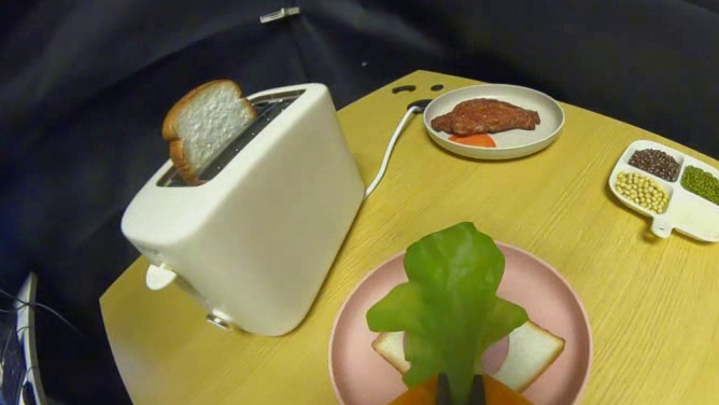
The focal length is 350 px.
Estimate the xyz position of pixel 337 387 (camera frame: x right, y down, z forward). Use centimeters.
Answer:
(-2.4, 14.1, 21.2)

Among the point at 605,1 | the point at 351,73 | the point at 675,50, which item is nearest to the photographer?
the point at 675,50

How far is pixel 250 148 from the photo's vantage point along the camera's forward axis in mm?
256

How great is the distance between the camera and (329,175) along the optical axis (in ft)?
1.075

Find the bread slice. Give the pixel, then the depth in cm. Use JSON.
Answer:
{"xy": [530, 353], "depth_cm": 19.9}

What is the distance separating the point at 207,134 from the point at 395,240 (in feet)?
0.720

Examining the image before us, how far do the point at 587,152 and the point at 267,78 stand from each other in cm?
77.3

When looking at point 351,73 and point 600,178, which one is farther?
point 351,73

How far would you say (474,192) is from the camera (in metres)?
0.385

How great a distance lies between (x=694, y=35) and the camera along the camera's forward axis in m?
0.257

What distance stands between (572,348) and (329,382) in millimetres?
198

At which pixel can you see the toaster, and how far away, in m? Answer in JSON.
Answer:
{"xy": [253, 210], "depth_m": 0.242}

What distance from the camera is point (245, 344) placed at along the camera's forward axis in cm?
31.6

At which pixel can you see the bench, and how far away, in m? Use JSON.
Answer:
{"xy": [716, 349], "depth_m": 0.150}

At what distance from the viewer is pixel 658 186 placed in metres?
0.285

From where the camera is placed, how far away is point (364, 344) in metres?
0.249

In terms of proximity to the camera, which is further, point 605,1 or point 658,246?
point 605,1

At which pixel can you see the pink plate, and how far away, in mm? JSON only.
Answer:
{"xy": [564, 295], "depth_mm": 228}

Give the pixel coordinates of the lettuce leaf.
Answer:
[450, 301]

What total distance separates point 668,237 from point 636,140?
174 millimetres

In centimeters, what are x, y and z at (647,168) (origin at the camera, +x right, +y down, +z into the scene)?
(32.7, -5.9, 31.1)

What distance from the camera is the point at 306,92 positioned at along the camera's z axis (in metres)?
0.315
